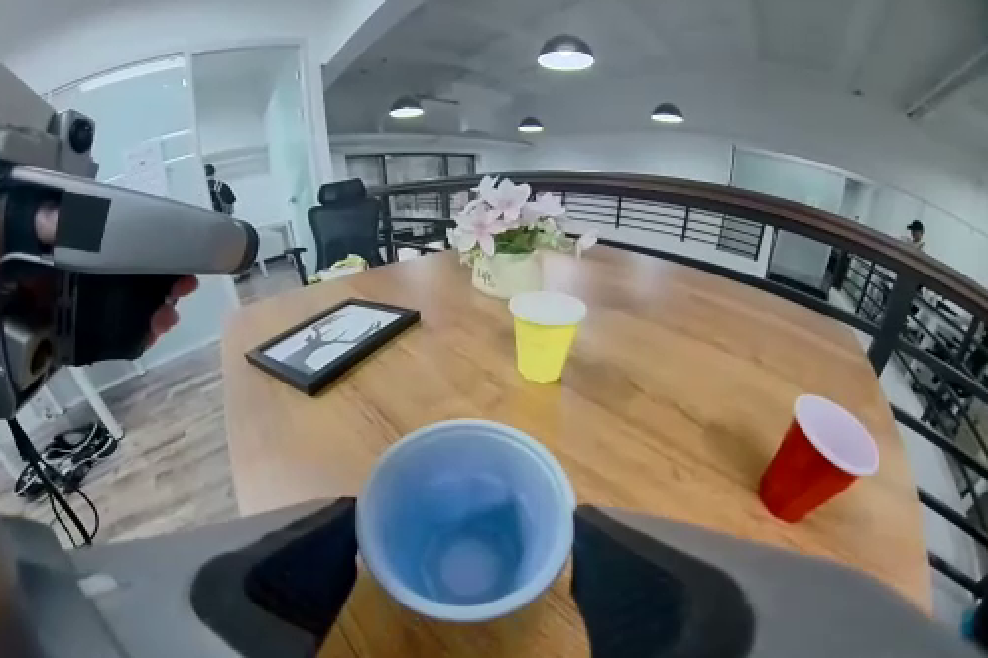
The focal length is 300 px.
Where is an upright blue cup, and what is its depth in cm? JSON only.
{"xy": [465, 526], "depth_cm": 11.0}
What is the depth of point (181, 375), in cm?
186.0
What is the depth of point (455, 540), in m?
0.11
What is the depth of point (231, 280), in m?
2.21
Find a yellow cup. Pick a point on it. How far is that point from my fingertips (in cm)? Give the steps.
Where the fingertips would meet: at (438, 499), depth ~ 10.7 cm
Yellow cup: at (544, 331), depth ~ 26.9 cm
Ahead = object depth - fingertip depth = 26.9 - 10.7 = 16.2 cm
Right of the fingertips ~ 8.7 cm
Down from the fingertips ~ -7.7 cm
Total distance = sqrt(ahead**2 + right**2 + down**2) = sqrt(16.2**2 + 8.7**2 + (-7.7)**2) = 19.9 cm
